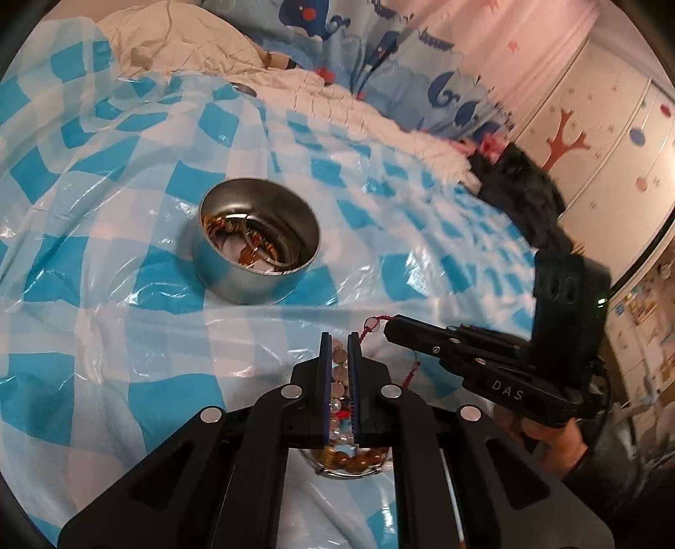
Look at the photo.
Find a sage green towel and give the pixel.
not in frame
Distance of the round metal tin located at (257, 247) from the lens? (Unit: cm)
20.0
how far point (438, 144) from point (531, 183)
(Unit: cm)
44.2
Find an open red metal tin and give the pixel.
no open red metal tin in this image
